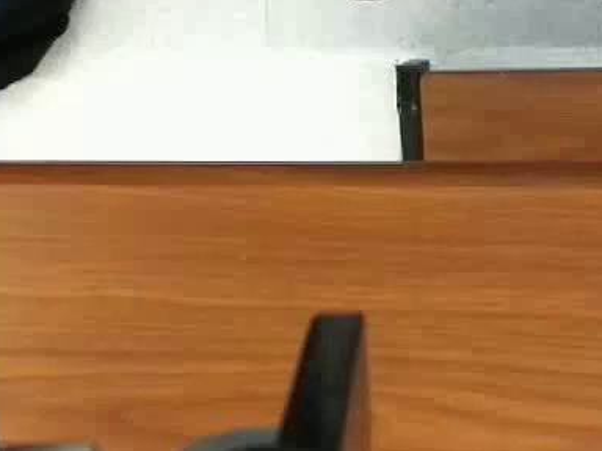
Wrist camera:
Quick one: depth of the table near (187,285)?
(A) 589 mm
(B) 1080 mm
A
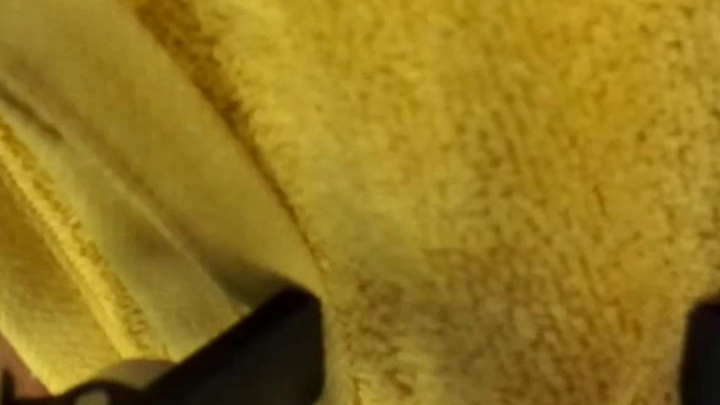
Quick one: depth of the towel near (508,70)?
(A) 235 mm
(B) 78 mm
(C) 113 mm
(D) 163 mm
C
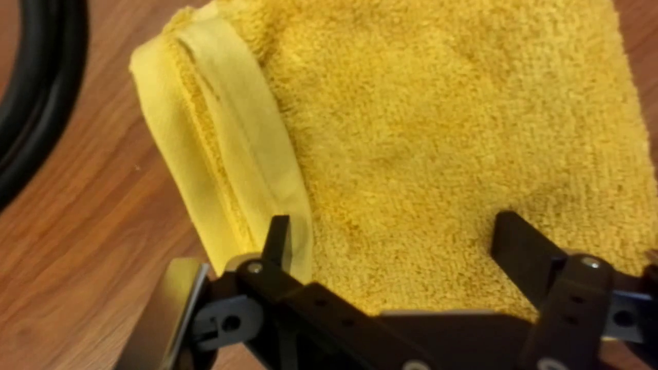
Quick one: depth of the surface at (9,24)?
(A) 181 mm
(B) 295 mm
A
